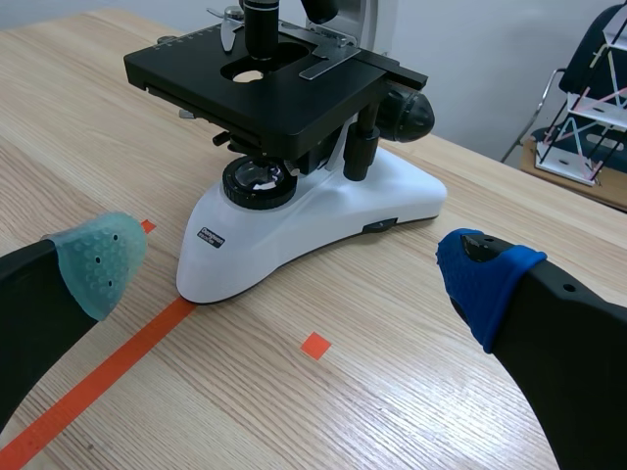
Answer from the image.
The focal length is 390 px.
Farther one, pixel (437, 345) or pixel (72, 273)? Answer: Pixel (437, 345).
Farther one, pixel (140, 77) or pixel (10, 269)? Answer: Pixel (140, 77).
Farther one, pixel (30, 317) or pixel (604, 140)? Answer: Pixel (604, 140).
